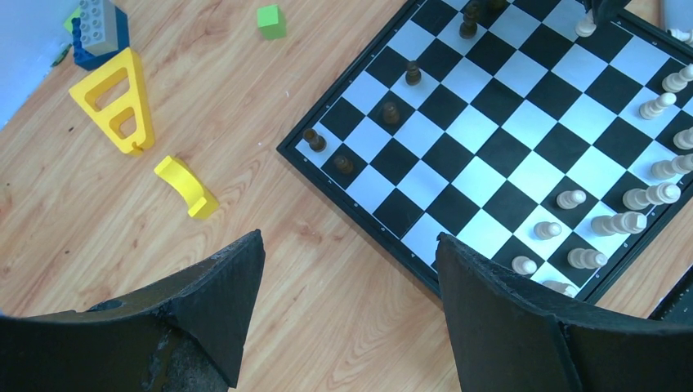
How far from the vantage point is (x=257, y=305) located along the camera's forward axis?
1.216 feet

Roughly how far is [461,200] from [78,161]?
0.46 metres

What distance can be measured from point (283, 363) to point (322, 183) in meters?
0.19

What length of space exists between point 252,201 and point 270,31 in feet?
0.64

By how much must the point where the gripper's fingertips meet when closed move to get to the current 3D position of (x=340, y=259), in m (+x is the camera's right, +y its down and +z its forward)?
(-0.011, 0.044, 0.213)

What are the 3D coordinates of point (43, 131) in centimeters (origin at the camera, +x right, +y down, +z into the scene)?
(-40.3, -8.9, 45.6)

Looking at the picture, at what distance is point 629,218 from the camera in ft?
0.85

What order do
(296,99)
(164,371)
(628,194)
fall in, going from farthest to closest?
1. (296,99)
2. (628,194)
3. (164,371)

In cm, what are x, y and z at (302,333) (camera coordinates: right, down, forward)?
(-5.1, 13.6, 35.8)

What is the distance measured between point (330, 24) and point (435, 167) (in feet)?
0.69

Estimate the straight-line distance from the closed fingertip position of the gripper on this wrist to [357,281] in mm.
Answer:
216

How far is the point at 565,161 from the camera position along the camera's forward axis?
0.32 m

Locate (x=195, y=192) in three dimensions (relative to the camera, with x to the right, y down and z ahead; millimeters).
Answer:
(-174, -8, 390)

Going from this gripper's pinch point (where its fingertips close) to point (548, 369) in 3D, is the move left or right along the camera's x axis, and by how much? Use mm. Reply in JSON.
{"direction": "right", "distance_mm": 38}

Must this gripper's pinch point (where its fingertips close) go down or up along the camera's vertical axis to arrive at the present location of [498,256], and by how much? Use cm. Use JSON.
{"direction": "down", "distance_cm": 3.3}

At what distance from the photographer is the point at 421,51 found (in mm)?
357

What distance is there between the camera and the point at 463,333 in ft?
0.37

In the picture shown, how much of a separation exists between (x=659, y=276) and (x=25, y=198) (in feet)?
2.31

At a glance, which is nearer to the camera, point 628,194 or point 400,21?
point 628,194

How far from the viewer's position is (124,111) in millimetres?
422

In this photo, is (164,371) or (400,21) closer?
(164,371)

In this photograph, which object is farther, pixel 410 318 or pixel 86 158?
pixel 86 158

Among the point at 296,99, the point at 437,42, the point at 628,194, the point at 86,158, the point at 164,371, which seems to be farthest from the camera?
the point at 86,158

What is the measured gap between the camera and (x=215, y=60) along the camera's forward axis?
425mm

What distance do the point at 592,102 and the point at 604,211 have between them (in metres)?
0.10

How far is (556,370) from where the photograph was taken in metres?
0.06

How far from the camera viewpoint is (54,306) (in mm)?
415
